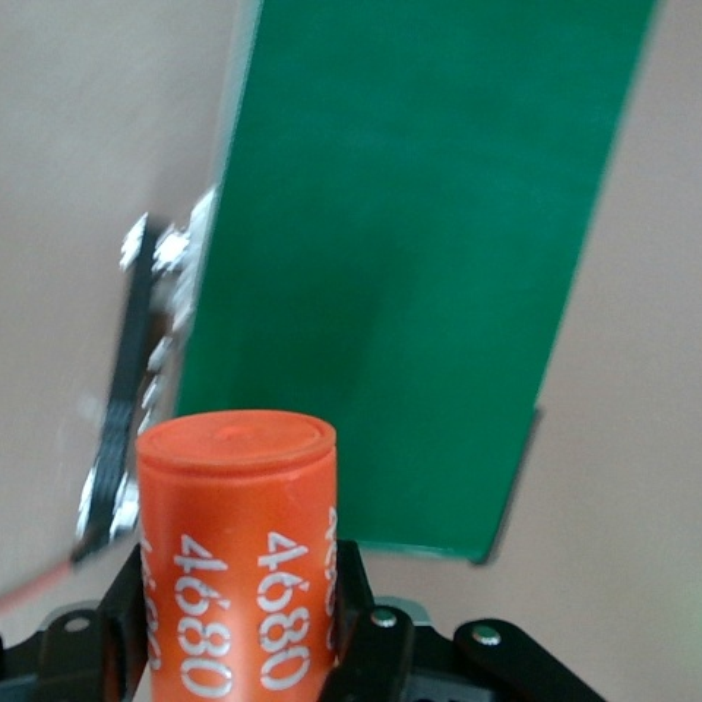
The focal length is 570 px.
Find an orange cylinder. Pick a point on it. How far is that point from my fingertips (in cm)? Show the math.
Where the fingertips would meet: at (246, 571), depth: about 16.4 cm
Orange cylinder: at (237, 486), depth: about 10.8 cm
Forward = object depth - fingertip depth = 10.8 - 16.4 = -5.6 cm
Right of the fingertips: about 0.2 cm
Down from the fingertips: about -3.8 cm
Distance = sqrt(forward^2 + right^2 + down^2) = sqrt((-5.6)^2 + 0.2^2 + (-3.8)^2) = 6.8 cm
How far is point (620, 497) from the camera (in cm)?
34.7
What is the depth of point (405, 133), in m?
0.205
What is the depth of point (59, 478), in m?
0.279
